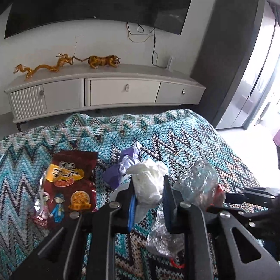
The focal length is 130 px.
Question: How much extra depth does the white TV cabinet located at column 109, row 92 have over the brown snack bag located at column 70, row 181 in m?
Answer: That's about 0.767m.

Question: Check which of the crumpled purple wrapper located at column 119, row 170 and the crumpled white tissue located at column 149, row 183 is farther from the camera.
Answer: The crumpled purple wrapper is more distant.

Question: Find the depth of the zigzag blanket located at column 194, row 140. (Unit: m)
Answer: Approximately 0.301m.

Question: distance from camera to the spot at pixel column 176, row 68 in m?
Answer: About 1.295m.

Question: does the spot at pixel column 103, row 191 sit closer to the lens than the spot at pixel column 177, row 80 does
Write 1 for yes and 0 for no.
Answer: 1

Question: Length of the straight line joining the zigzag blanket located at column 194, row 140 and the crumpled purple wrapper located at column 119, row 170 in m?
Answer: approx 0.211m

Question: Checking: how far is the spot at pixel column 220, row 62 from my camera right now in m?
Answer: The camera is 0.997m from the spot at pixel column 220, row 62.

